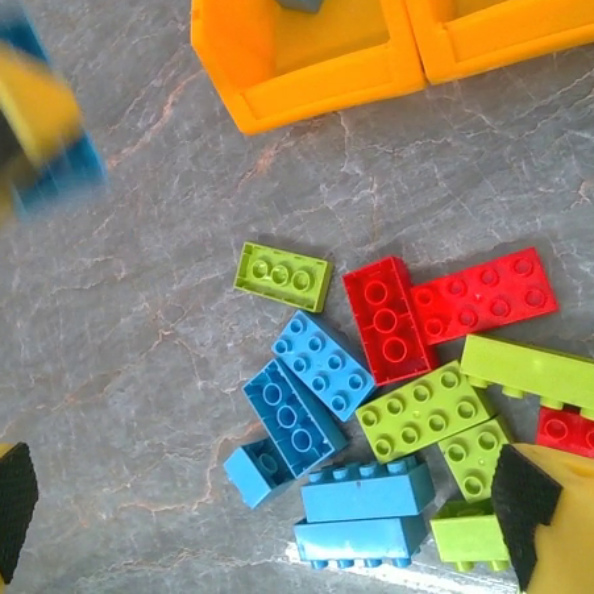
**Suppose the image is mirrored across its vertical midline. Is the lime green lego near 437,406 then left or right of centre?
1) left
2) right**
1

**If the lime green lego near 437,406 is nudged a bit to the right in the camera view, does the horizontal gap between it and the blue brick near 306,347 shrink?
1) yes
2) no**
2

